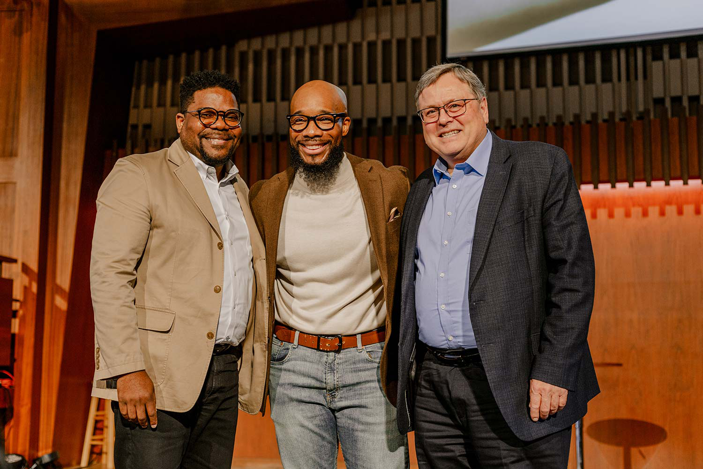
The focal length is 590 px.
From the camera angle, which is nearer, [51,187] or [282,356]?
[282,356]

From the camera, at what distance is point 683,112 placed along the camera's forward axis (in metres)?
4.54

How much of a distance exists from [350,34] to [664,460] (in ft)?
14.5

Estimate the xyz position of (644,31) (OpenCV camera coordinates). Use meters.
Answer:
(2.41, -1.67, 4.88)

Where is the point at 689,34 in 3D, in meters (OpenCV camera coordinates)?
(2.71, -1.61, 4.76)

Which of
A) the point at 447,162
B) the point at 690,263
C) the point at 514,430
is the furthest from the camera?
the point at 690,263

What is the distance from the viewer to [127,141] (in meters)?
5.52

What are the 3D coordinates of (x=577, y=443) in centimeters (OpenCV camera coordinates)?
(141, 131, 371)

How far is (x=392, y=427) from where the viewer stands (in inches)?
82.9

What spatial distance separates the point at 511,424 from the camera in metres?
1.68

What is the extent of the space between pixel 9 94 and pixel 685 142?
18.3ft

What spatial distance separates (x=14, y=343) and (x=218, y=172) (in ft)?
11.9

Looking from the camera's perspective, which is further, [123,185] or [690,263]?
[690,263]

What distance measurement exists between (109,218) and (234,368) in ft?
2.17

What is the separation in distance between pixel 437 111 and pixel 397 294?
671 millimetres

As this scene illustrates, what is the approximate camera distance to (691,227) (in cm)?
456

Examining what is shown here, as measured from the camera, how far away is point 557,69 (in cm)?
514

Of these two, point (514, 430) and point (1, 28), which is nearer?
point (514, 430)

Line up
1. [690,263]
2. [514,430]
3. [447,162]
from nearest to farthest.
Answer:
[514,430]
[447,162]
[690,263]

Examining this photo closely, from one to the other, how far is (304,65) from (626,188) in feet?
9.86

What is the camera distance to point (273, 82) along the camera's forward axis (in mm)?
5680

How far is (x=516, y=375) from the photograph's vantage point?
1.71m

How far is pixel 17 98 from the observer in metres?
5.16
